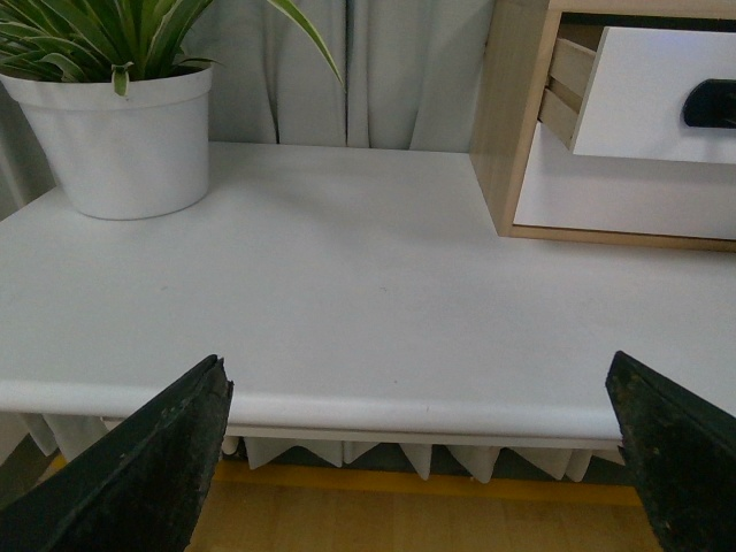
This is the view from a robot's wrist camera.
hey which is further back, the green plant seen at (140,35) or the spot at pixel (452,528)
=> The spot at pixel (452,528) is further.
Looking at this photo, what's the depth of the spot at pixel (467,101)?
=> The spot at pixel (467,101) sits about 62.4 centimeters away.
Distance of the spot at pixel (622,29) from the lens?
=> About 27.5 centimeters from the camera.
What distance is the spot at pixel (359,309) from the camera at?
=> The camera is 35.7 centimeters from the spot at pixel (359,309).
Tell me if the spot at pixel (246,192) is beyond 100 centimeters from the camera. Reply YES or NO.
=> NO
